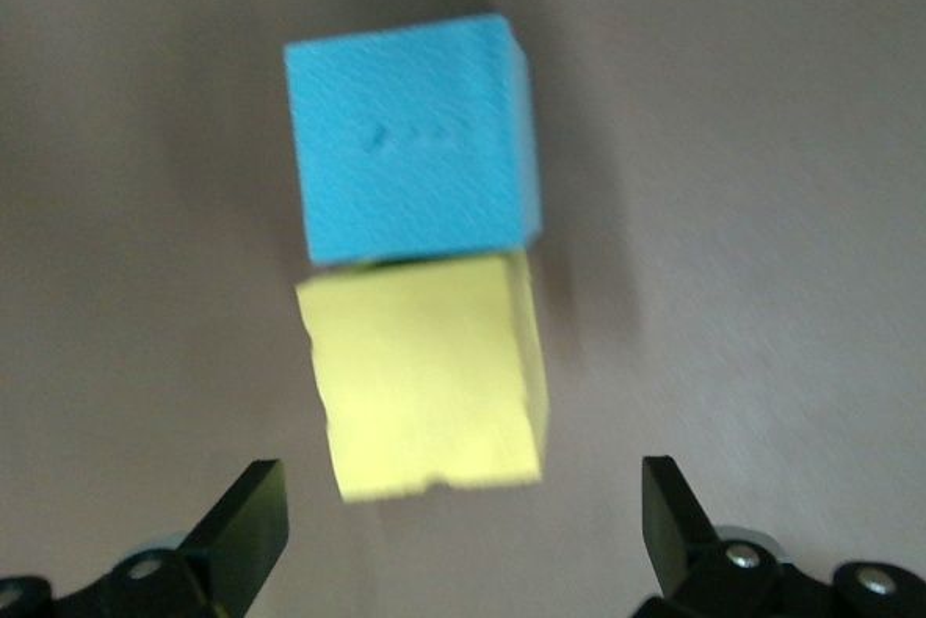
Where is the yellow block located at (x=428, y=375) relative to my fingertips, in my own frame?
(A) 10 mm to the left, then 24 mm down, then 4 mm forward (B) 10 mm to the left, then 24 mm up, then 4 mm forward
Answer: (B) 10 mm to the left, then 24 mm up, then 4 mm forward
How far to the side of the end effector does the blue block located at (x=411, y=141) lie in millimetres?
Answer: 13 mm to the left
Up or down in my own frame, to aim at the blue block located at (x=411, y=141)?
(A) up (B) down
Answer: (A) up
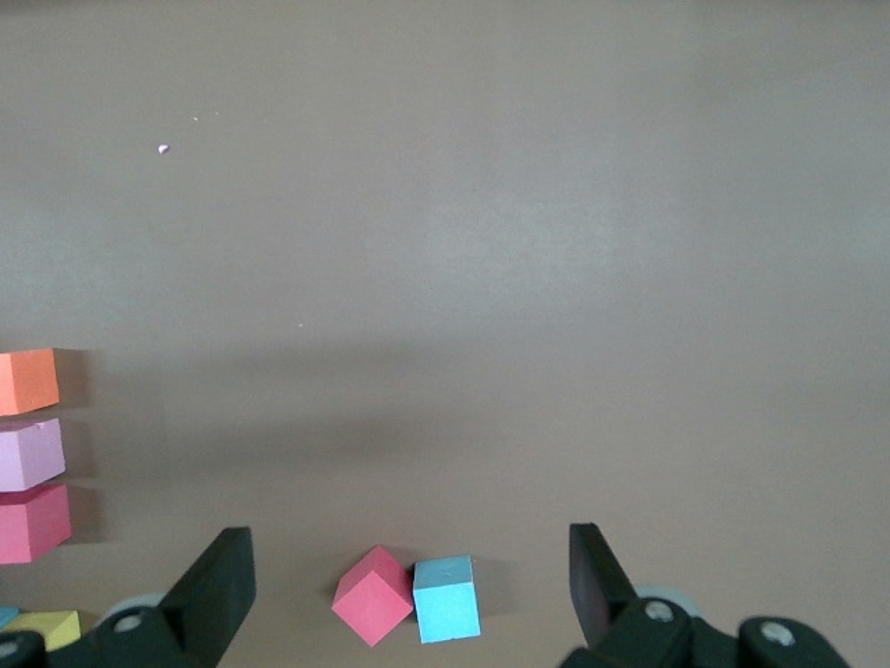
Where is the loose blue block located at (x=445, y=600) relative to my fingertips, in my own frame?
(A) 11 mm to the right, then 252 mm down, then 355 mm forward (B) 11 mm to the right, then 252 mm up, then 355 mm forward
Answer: (A) 11 mm to the right, then 252 mm down, then 355 mm forward
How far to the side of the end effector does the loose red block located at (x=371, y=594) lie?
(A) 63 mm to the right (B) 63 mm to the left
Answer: (B) 63 mm to the left
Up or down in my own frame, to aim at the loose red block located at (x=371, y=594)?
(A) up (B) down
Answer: (B) down
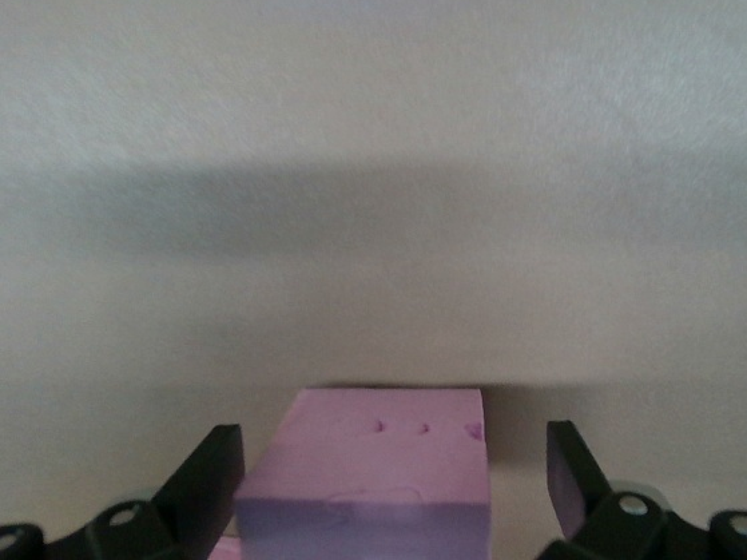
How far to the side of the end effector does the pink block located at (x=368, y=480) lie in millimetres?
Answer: 5 mm to the left
